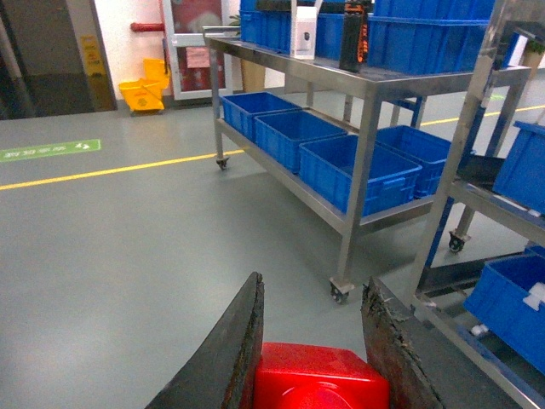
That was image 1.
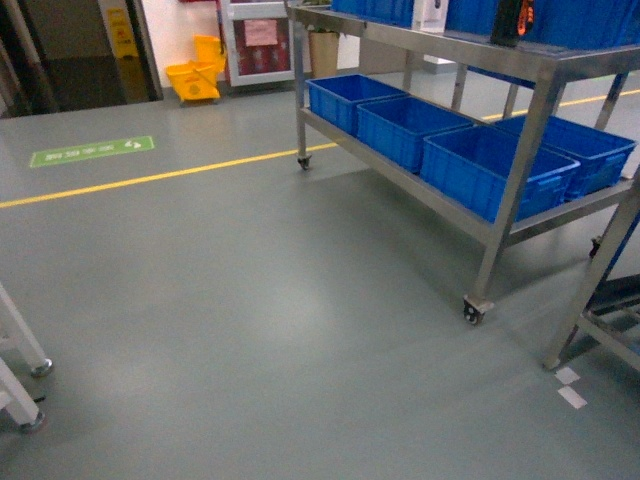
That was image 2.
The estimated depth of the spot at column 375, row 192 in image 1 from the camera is 125.2 cm.
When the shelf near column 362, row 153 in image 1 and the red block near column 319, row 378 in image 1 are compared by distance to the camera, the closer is the red block.
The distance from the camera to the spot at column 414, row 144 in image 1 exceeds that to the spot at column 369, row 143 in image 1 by 66.6 cm.
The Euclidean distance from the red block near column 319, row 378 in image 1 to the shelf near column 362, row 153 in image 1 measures 106.6 cm.
